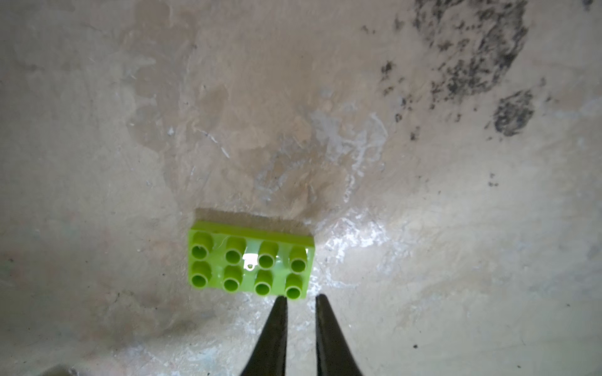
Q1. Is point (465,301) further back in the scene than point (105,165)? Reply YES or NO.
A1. YES

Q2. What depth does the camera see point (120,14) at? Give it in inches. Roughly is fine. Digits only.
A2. 3

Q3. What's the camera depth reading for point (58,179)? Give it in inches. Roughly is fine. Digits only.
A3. 4

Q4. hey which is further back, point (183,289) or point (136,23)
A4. point (183,289)

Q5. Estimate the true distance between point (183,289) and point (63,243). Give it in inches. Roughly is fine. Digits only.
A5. 3

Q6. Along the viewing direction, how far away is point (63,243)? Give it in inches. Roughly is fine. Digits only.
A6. 5

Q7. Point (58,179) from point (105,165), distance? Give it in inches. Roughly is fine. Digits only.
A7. 1

